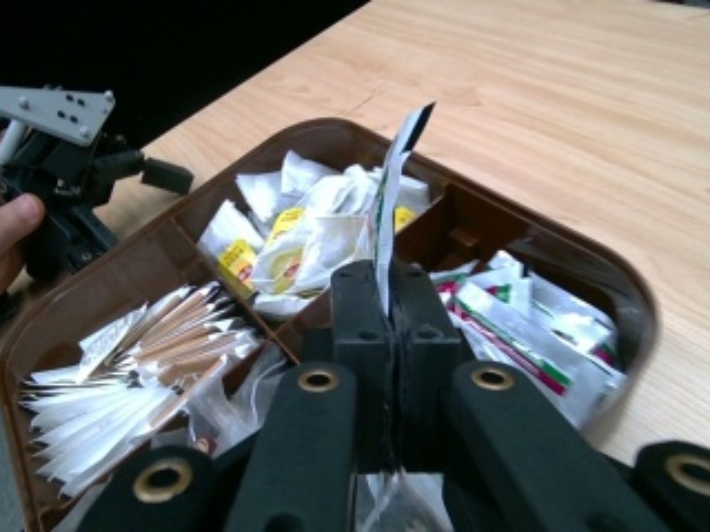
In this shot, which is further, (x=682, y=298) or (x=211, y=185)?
(x=211, y=185)

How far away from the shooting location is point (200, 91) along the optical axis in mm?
752

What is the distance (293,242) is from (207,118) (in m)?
0.293

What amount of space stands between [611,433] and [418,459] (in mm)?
178

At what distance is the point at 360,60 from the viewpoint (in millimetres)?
486

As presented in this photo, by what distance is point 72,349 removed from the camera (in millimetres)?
298

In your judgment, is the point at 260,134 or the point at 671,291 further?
the point at 260,134

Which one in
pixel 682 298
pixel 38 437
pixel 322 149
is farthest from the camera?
pixel 322 149

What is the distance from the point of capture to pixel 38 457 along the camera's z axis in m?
0.220

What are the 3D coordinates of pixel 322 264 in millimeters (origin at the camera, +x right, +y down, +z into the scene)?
(-18, -1, 266)

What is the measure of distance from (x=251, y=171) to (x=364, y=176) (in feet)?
0.269

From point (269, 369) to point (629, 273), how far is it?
158 millimetres

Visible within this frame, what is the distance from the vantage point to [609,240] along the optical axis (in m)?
0.284

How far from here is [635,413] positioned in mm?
223

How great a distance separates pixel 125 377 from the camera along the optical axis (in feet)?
0.796

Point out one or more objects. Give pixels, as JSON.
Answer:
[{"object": "thin white sachet", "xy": [398, 167]}]

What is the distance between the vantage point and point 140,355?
25.5cm

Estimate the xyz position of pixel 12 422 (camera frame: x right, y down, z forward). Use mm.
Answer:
(-171, 78, 232)
